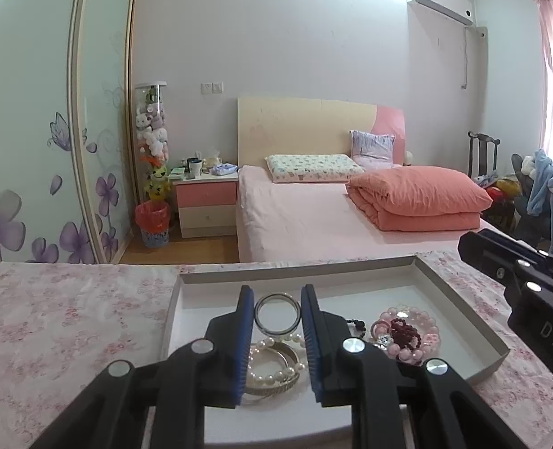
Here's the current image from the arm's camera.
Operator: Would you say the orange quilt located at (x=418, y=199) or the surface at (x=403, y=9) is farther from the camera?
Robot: the surface at (x=403, y=9)
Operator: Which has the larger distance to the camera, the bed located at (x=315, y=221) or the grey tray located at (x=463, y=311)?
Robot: the bed
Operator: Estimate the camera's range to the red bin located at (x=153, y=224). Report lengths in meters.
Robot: 1.81 m
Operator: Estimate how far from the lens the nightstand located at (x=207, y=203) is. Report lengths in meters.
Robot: 1.95 m
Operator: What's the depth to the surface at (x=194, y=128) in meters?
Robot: 2.04 m
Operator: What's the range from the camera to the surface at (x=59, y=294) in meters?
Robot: 0.30 m
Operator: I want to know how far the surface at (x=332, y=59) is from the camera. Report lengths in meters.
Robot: 1.98 m
